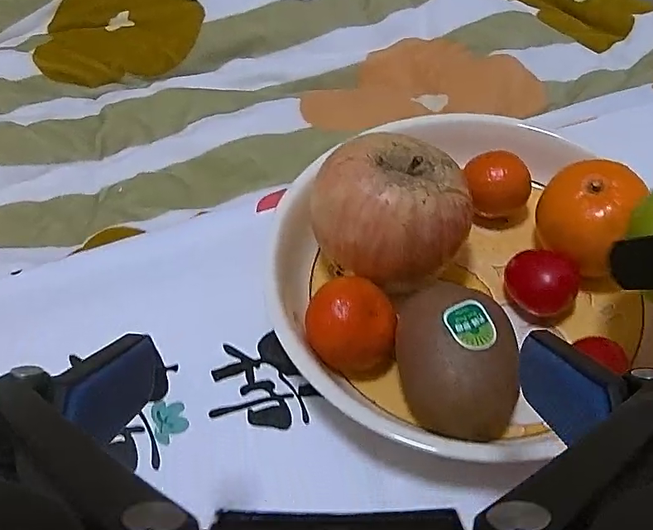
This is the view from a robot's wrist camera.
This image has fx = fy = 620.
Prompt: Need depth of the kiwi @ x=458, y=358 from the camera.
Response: 8.6 inches

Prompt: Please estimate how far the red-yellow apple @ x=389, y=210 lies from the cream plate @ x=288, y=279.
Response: 2.3 inches

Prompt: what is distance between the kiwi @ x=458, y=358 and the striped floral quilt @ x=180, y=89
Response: 23.6 inches

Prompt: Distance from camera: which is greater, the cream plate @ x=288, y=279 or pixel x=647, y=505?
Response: the cream plate @ x=288, y=279

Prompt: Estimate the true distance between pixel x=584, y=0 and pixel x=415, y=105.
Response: 14.7 inches

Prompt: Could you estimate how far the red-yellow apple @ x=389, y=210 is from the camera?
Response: 9.4 inches

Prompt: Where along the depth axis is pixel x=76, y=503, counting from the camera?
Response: 2.7 inches

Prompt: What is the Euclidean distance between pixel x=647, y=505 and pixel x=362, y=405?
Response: 6.4 inches

